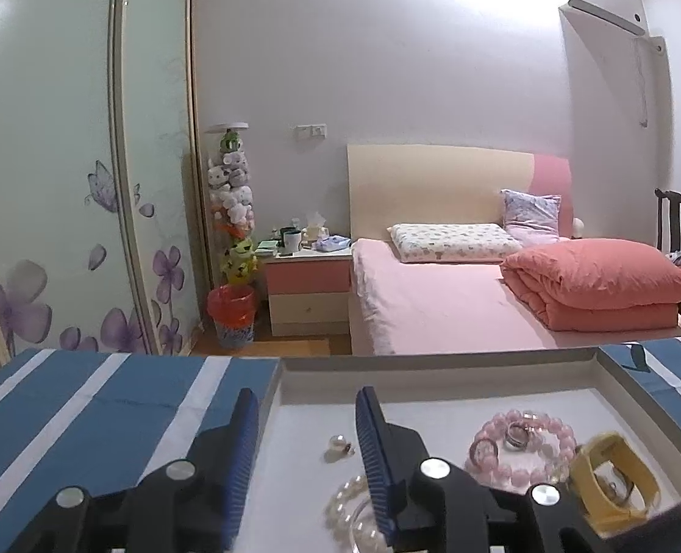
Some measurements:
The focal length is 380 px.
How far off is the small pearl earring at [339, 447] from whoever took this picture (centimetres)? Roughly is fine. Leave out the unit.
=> 25
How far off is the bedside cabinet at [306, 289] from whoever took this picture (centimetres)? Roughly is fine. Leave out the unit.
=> 194
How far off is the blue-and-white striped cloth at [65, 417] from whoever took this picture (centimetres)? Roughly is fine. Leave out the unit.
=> 26
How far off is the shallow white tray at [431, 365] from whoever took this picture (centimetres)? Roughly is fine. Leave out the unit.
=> 32
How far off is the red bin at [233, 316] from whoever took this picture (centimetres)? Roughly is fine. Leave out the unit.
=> 186
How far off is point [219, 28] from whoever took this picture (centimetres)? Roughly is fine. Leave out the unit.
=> 184
